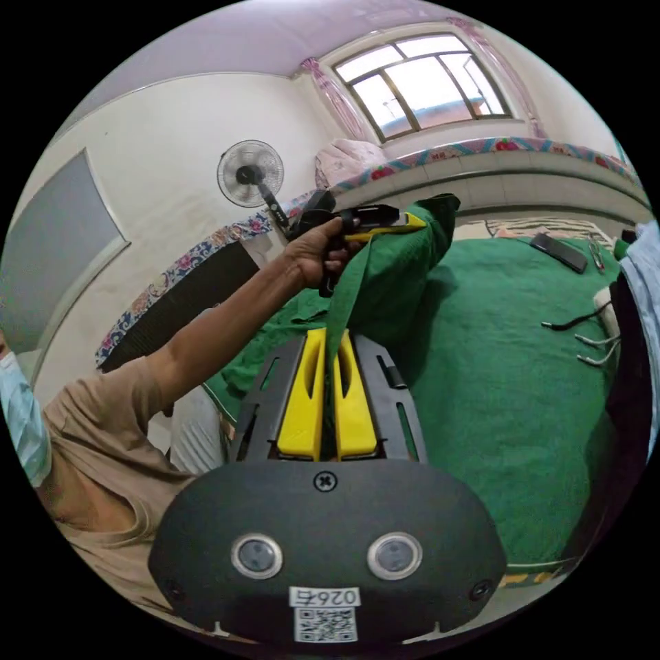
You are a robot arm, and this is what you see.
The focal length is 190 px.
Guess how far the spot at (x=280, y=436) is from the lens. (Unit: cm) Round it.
The spot at (x=280, y=436) sits about 6 cm away.
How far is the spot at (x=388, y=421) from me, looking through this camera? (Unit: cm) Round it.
Estimated at 7 cm.
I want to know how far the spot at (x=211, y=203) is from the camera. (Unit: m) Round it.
1.27 m.
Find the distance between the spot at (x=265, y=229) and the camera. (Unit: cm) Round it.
That's 159 cm.
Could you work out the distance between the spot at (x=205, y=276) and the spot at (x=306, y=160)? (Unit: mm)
Close to 2066 mm.
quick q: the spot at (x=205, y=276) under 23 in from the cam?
no
